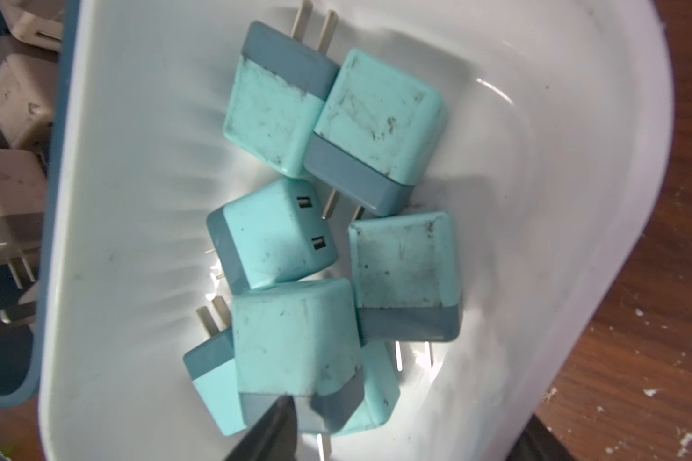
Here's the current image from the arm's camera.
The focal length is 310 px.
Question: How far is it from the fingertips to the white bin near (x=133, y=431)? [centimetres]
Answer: 13.4

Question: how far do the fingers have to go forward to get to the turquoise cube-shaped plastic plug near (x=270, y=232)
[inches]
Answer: 1.9

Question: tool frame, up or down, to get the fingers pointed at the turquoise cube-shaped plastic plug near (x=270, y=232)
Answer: up

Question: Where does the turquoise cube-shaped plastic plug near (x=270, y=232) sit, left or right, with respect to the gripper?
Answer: left

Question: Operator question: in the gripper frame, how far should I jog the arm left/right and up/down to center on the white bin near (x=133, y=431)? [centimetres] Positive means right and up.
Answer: (-11.9, -5.3)

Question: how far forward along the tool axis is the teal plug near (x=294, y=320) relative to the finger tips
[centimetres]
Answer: 2.1

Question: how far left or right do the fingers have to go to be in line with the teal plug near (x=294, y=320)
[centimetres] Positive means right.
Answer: -3.3

